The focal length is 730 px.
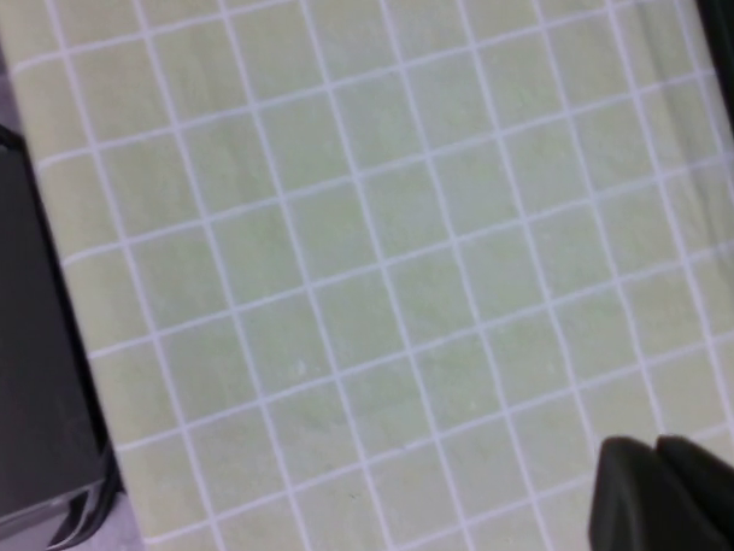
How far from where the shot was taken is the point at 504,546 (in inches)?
15.50

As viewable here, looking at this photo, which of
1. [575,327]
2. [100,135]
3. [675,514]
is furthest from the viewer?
[575,327]

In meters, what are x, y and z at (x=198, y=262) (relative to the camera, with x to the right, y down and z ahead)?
(-0.087, -0.007, 0.376)

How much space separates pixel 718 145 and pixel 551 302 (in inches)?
5.36

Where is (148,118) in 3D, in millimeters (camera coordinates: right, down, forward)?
(-111, -80, 376)

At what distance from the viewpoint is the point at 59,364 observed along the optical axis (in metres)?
0.70

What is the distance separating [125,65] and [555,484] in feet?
1.04

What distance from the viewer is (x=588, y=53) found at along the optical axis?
418mm

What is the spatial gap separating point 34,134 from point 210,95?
0.09 meters

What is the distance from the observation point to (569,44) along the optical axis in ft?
1.37

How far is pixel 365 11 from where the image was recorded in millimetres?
398

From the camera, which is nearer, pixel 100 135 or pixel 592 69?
pixel 100 135

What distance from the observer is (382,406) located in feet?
1.27

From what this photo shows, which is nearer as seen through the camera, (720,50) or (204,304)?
(204,304)

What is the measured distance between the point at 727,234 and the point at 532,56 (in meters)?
0.15

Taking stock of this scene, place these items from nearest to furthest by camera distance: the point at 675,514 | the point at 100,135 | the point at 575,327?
the point at 675,514 < the point at 100,135 < the point at 575,327

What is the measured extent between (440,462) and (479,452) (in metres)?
0.02

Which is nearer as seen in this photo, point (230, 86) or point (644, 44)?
point (230, 86)

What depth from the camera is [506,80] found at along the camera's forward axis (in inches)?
16.11

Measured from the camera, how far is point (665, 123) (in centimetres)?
42.4

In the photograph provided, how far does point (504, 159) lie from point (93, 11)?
0.745 feet

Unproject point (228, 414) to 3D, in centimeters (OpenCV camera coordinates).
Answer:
(-7.1, 7.1, 37.4)

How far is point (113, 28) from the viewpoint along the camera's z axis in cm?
37.6
